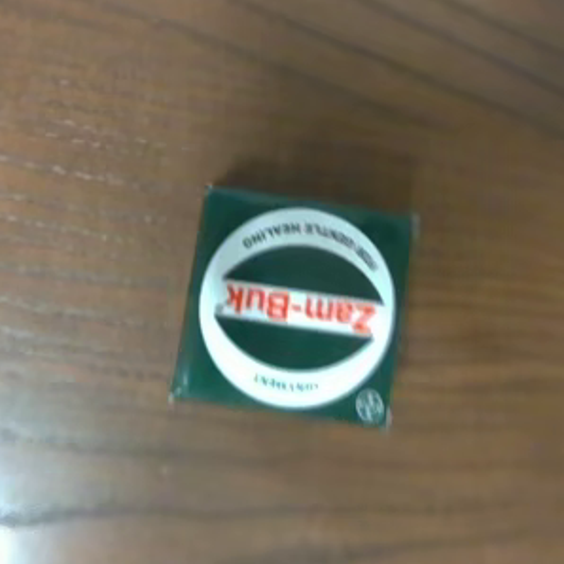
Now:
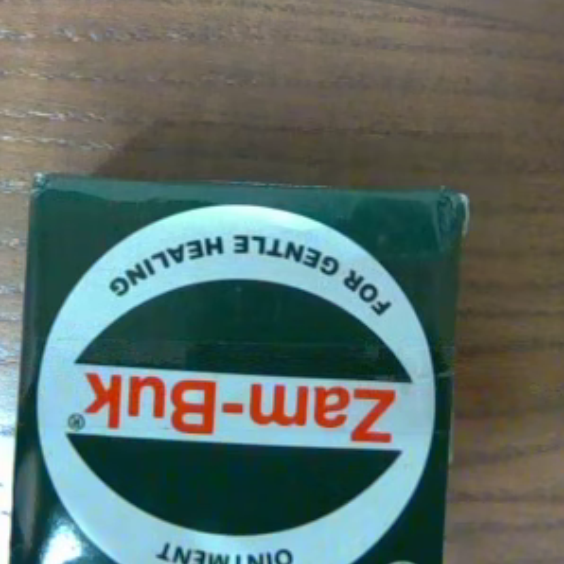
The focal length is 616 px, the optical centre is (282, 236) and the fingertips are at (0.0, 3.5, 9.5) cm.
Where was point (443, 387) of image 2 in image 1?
[398, 310]
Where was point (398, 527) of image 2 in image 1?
[370, 374]
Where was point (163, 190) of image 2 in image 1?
[271, 198]
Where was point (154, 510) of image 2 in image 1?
[253, 356]
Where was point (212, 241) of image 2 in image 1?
[295, 225]
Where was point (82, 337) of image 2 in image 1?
[226, 266]
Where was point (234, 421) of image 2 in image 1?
[297, 314]
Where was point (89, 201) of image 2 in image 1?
[235, 200]
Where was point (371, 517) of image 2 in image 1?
[358, 369]
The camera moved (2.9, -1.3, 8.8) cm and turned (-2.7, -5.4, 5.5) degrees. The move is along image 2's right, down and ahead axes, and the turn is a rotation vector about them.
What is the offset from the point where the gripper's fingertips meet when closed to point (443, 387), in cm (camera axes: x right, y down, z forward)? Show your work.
Match in image 1: (398, 310)
Lens distortion: small
Without the rotation = (398, 310) rotated by (2.7, 5.4, -5.5) degrees = (464, 268)
Parallax in y = 268 - 387 = -119 px
Pixels from centre = 268 - 236 = 32 px
Depth = (focal length * move down - pixels from centre * move ahead) / parallax = (616 * (-1.3) - 32 * 8.8) / (-119) = (-800.8 - 281.6) / (-119) = -1082.4 / (-119) = 9.1 cm
Right of the camera = (x - centre x) * depth / focal length = (443 - 282) * 9.1 / 616 = 2.4 cm
Down from the camera = (y - centre y) * depth / focal length = (387 - 236) * 9.1 / 616 = 2.2 cm
Offset = (right, down, depth) - fingertips = (2.4, 2.2, 9.1) - (0.0, 3.5, 9.5) = (2.4, -1.3, -0.4) cm
Between the fingers? maybe
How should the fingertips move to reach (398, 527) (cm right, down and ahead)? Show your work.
Match in image 1: (370, 374)
Lens distortion: small
Without the rotation = (370, 374) rotated by (2.7, 5.4, -5.5) degrees = (441, 334)
Parallax in y = 334 - 527 = -193 px
Pixels from centre = 334 - 236 = 98 px
Depth = (focal length * move down - pixels from centre * move ahead) / parallax = (616 * (-1.3) - 98 * 8.8) / (-193) = (-800.8 - 862.4) / (-193) = -1663.2 / (-193) = 8.6 cm
Right of the camera = (x - centre x) * depth / focal length = (398 - 282) * 8.6 / 616 = 1.6 cm
Down from the camera = (y - centre y) * depth / focal length = (527 - 236) * 8.6 / 616 = 4.1 cm
Offset = (right, down, depth) - fingertips = (1.6, 4.1, 8.6) - (0.0, 3.5, 9.5) = (1.6, 0.6, -0.9) cm
Between the fingers? yes
